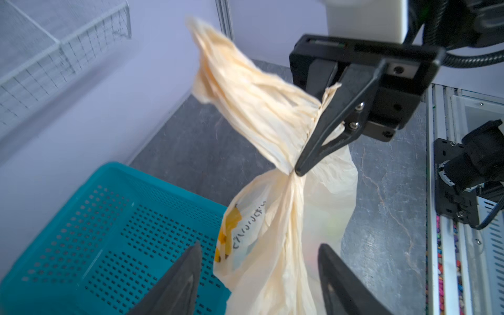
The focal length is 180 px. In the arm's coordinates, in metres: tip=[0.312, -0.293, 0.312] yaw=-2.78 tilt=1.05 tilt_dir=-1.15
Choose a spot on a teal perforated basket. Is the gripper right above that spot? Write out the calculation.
Teal perforated basket: pixel (130, 221)
Going straight down, the gripper lands at: (267, 273)
Offset right in the image ≈ -0.314 m
Offset up in the image ≈ 0.097 m
Image right, in the arm's axes = (cos(yaw), sin(yaw)) = (cos(-2.78), sin(-2.78)) = (-0.935, -0.354)
Image up, in the arm's axes = (-sin(yaw), cos(yaw)) = (0.354, -0.935)
Move = offset right × image right + offset up × image up = -0.314 × (-0.935, -0.354) + 0.097 × (0.354, -0.935) = (0.328, 0.020) m
Goal = tip + move = (0.312, -0.293) + (0.328, 0.020) = (0.640, -0.273) m
Distance to move = √(0.328² + 0.020²) = 0.329 m
Lined up (within 0.02 m)? 0.329 ≥ 0.02, so no
